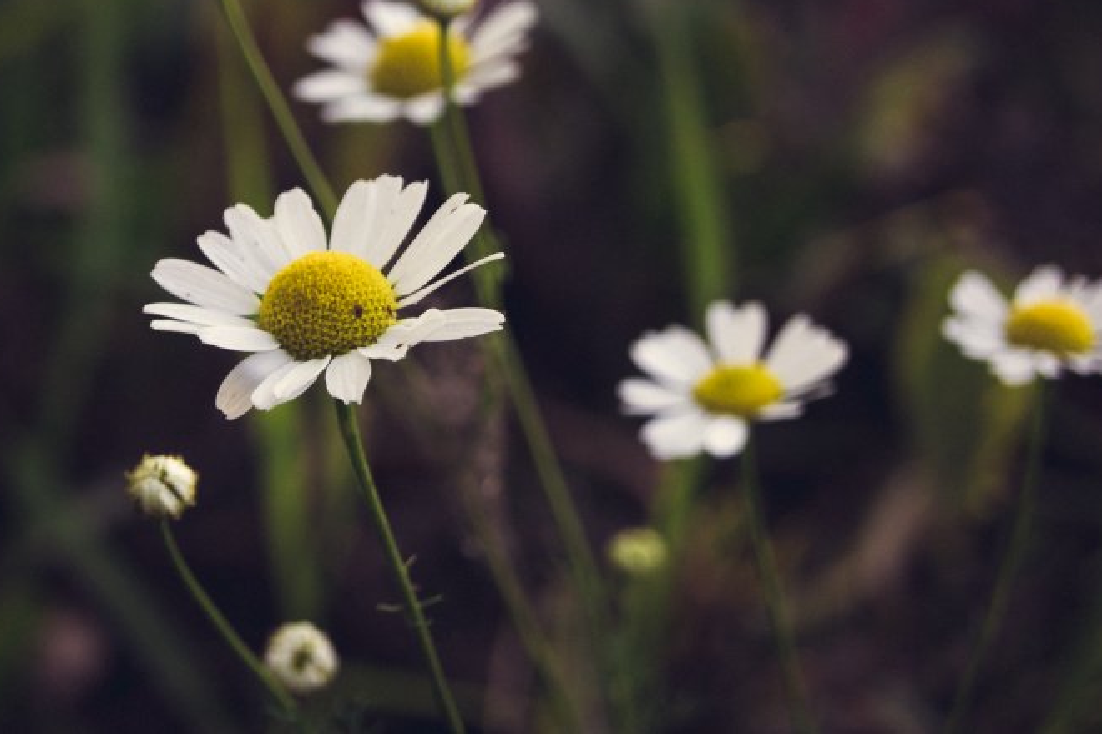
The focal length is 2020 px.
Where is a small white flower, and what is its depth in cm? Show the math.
Pixel: (323, 289)
Edges: (152, 326), (503, 256)
Size in the image = √((503 − 152)² + (326 − 256)²) = 358 px
Real size ≈ 2.5 cm
Distance from the camera = focal length × real size ÷ size in the image = 2020 × 2.5 ÷ 358 = 14.1 cm
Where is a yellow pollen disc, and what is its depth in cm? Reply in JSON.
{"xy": [328, 306], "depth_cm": 13.8}
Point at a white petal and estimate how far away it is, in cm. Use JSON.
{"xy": [194, 314], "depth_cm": 13.7}
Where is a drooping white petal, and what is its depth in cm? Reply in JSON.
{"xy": [202, 286], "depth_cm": 14.3}
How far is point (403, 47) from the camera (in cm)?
18.2
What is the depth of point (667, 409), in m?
0.170
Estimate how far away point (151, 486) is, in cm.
13.8
